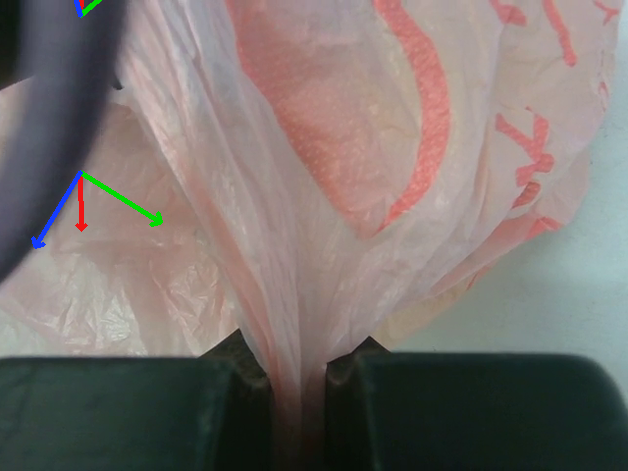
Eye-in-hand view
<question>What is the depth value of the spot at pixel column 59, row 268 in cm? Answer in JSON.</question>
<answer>{"result_cm": 25.3}</answer>
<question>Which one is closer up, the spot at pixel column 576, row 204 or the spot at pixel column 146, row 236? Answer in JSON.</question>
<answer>{"result": "spot at pixel column 576, row 204"}</answer>
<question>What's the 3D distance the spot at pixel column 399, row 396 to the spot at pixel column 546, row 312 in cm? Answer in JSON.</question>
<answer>{"result_cm": 18.3}</answer>
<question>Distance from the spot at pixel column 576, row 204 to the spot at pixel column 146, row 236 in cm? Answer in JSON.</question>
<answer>{"result_cm": 21.3}</answer>
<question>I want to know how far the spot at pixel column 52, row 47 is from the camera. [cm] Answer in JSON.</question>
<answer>{"result_cm": 10.9}</answer>
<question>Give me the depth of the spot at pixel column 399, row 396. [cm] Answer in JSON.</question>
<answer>{"result_cm": 3.1}</answer>
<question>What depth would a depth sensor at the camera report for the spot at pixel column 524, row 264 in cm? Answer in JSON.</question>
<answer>{"result_cm": 18.9}</answer>
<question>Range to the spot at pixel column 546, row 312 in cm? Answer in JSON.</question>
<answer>{"result_cm": 18.6}</answer>
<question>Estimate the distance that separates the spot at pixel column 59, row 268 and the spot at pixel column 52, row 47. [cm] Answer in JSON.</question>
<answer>{"result_cm": 18.0}</answer>
